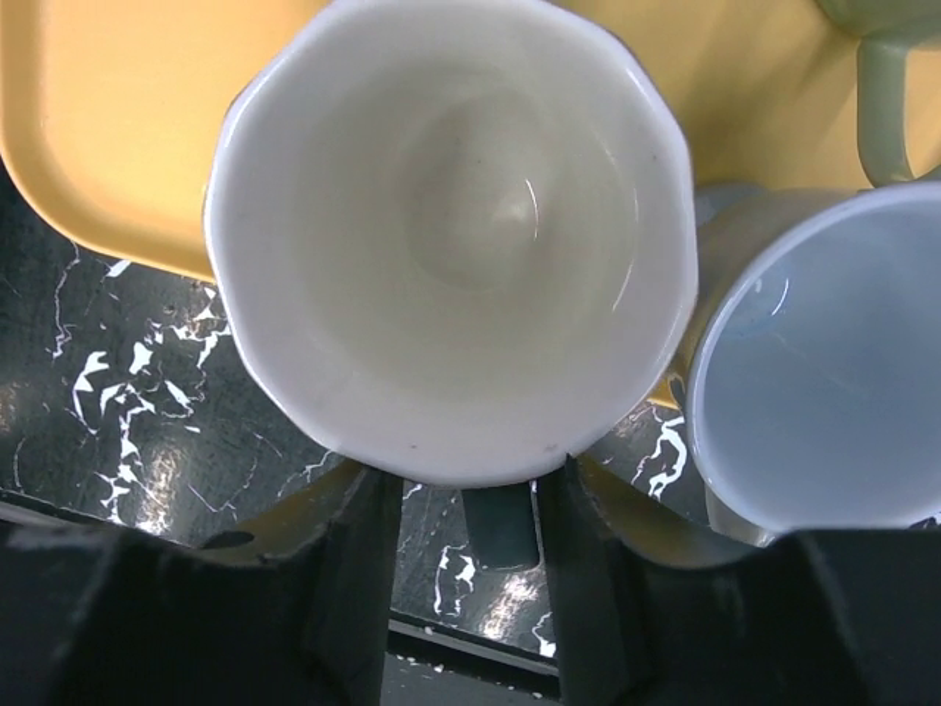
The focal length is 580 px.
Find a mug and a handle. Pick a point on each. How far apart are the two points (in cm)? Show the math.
Mug: pixel (449, 227), depth ≈ 15.9 cm
Handle: pixel (879, 59), depth ≈ 16.9 cm
Gap in the image plane ≈ 13.8 cm
Depth gap = 16.9 - 15.9 = 1.0 cm
Total distance = √(gap in the image plane² + depth gap²) = √(13.8² + 1.0²) = 13.8 cm
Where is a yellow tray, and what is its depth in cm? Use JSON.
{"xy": [119, 88], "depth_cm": 18.5}
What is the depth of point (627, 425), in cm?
24.3
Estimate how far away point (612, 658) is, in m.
0.07
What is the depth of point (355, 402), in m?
0.12
